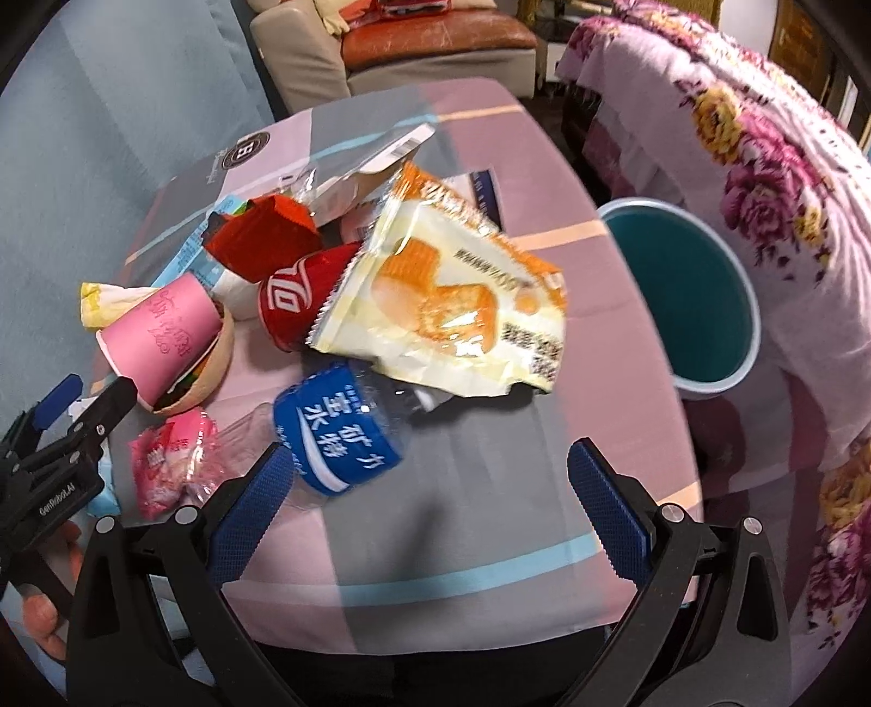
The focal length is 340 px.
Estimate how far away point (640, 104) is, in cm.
36.6
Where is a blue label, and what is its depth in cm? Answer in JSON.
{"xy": [343, 441], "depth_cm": 13.8}
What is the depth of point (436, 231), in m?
0.158
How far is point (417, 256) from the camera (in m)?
0.155
